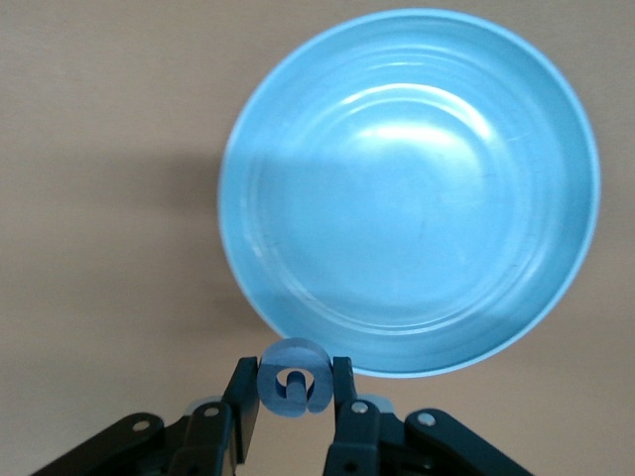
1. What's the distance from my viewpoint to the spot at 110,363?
26 cm
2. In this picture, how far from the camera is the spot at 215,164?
22 cm
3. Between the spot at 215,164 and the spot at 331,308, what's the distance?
11 cm
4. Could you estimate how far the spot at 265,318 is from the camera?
22 cm
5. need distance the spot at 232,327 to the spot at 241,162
11 cm
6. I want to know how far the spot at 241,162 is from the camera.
20 cm
